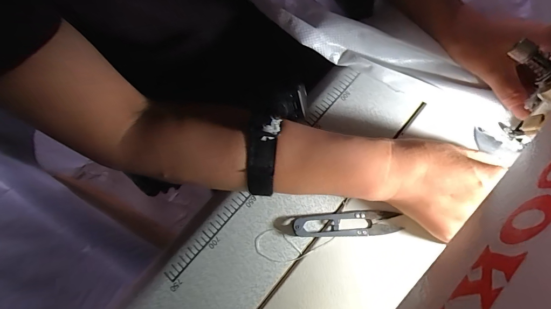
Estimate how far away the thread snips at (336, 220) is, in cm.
28.3
